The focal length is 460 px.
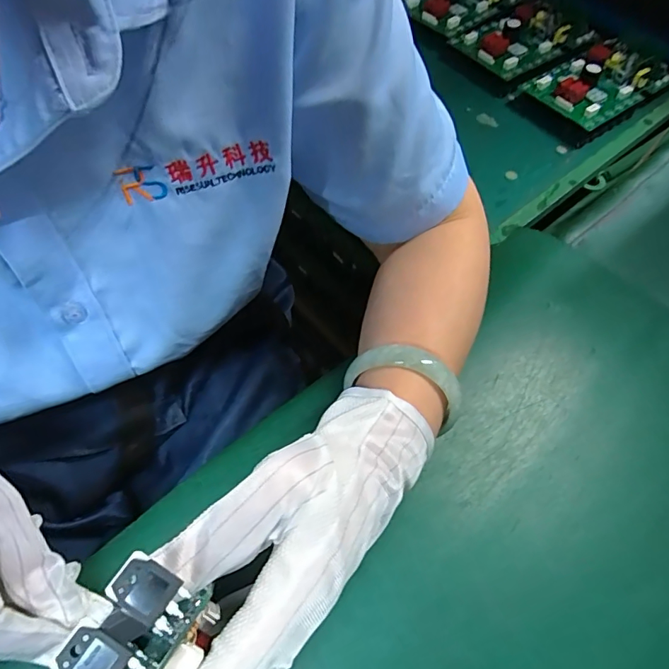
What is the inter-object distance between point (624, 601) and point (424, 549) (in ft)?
0.405

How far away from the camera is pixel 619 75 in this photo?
2.148 ft

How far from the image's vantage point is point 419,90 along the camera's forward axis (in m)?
0.276

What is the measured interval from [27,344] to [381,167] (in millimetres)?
236

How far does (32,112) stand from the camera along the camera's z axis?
0.185m

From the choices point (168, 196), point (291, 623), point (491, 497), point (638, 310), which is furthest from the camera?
point (638, 310)

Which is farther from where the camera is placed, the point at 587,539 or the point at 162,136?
the point at 587,539

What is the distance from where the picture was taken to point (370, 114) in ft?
0.864

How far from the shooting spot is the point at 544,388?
1.070ft

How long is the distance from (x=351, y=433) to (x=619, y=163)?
1.980ft

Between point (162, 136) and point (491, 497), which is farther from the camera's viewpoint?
point (491, 497)

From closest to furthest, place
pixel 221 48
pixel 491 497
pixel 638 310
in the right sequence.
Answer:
pixel 221 48 → pixel 491 497 → pixel 638 310

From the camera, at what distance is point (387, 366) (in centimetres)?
25.2

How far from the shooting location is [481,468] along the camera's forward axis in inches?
11.41

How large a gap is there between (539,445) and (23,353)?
1.088 feet

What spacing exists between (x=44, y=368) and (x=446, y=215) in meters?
0.272

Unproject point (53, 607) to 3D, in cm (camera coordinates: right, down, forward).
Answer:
(-13.5, 13.2, 21.4)

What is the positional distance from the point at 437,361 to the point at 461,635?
153mm

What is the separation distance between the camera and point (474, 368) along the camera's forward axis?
12.71 inches

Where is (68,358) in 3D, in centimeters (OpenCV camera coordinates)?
(-16.2, 1.5, 28.3)

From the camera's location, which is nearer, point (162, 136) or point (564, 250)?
point (162, 136)

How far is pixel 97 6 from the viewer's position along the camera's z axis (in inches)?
6.64

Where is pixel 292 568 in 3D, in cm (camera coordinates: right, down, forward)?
(-1.6, 9.1, 17.2)
